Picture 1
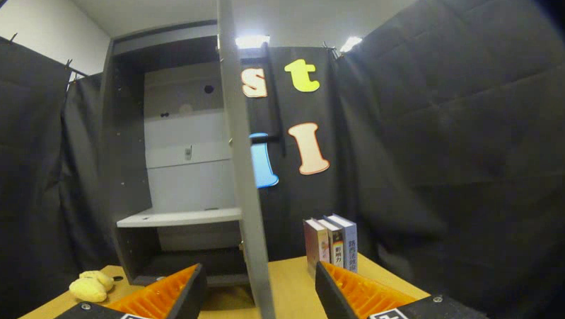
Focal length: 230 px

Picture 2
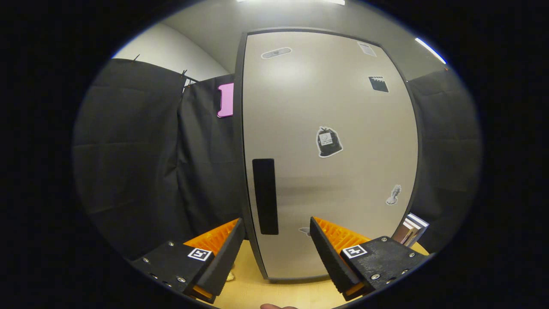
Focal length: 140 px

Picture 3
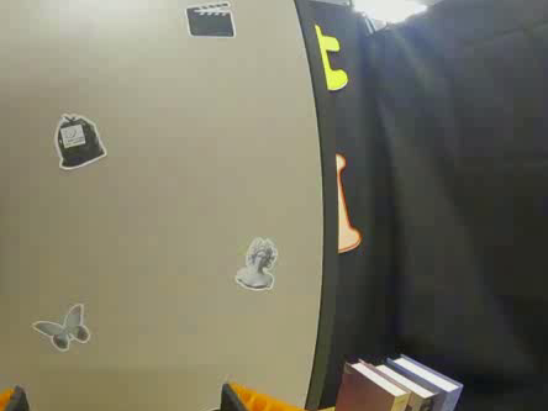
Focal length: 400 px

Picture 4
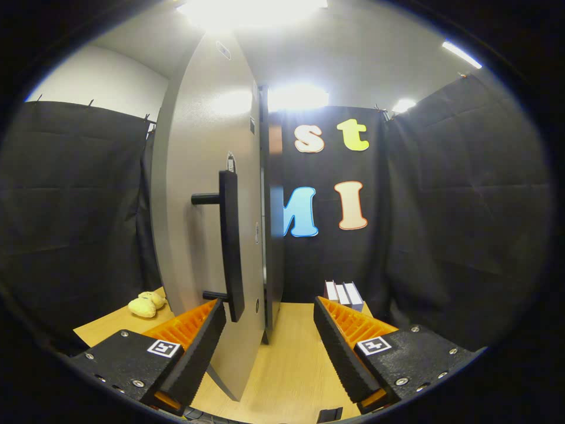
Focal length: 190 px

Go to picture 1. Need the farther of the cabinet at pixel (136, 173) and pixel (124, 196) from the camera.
the cabinet at pixel (136, 173)
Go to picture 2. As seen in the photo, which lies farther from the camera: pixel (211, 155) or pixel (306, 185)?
pixel (211, 155)
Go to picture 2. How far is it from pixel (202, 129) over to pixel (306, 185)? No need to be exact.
around 38 inches
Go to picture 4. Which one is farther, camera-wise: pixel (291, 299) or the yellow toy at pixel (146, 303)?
pixel (291, 299)
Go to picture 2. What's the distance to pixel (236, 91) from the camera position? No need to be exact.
around 8 inches
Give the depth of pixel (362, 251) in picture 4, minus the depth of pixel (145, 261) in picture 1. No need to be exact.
16 inches
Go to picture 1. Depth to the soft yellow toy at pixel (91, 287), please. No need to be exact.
around 16 inches
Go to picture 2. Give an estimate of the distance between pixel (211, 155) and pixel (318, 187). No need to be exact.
around 34 inches
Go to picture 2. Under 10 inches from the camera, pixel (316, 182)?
yes
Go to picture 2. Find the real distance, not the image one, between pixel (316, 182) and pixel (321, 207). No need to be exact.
around 2 inches
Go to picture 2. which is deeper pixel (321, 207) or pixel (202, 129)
pixel (202, 129)
